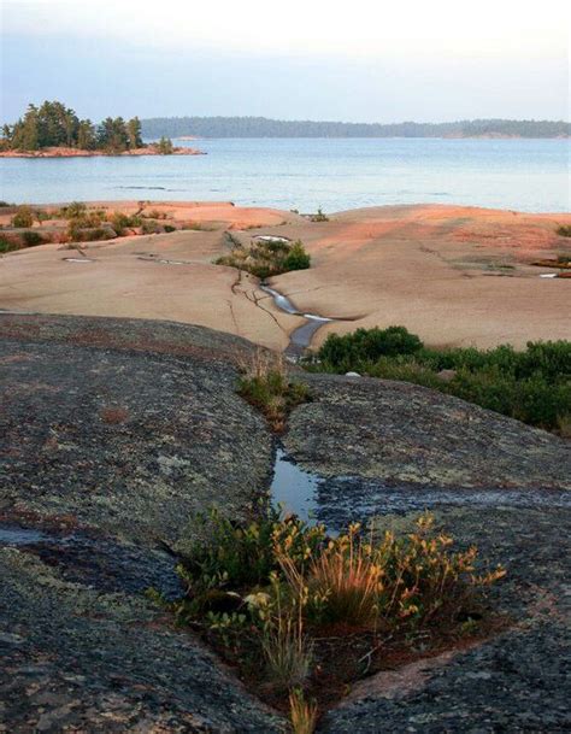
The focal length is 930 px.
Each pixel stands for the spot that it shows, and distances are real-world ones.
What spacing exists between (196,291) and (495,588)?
46.4 feet

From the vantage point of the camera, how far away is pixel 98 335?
9984 mm

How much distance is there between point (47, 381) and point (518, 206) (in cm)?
7285

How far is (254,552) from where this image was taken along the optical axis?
4891 millimetres

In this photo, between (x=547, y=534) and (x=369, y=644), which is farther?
(x=547, y=534)

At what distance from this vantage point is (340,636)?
4.21 m

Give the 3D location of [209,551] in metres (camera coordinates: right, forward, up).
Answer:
(-0.40, 4.88, -0.96)

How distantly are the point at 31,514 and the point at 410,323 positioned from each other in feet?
35.3

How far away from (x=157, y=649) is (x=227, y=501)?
2.08 metres

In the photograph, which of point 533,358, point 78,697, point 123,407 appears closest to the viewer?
point 78,697

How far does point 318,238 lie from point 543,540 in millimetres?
23714

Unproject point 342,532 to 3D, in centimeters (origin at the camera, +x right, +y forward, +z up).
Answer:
(33, 545, -97)

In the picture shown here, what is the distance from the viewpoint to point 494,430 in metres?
7.88

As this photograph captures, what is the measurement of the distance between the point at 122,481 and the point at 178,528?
64cm

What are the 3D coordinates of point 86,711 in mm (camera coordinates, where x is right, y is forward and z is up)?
(-674, 3154, -1165)

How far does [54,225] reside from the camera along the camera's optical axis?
3656 centimetres

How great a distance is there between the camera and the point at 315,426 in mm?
7531

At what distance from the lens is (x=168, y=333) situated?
10664mm

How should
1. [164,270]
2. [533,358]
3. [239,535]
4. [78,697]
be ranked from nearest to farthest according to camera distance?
[78,697]
[239,535]
[533,358]
[164,270]

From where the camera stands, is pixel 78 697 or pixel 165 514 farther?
pixel 165 514

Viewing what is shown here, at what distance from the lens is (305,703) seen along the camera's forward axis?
11.0 ft

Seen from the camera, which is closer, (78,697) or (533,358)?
(78,697)

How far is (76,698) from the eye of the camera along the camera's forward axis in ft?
10.6
